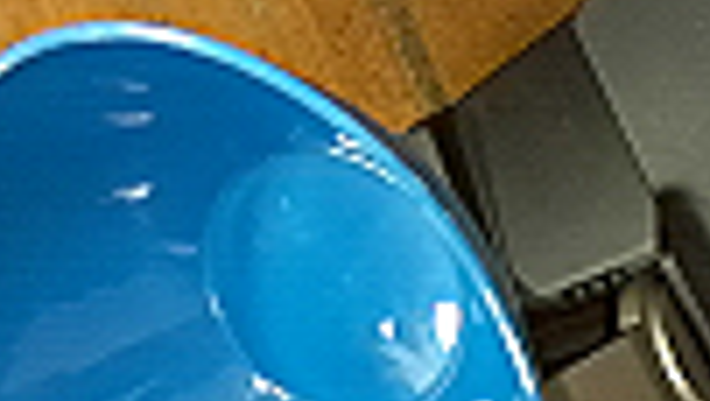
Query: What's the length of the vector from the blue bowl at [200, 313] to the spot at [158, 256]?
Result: 0.022 meters
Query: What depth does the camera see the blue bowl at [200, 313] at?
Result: 0.208 meters
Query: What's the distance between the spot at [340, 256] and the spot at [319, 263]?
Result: 0.008 meters
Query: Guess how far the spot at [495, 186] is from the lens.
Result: 0.656 meters
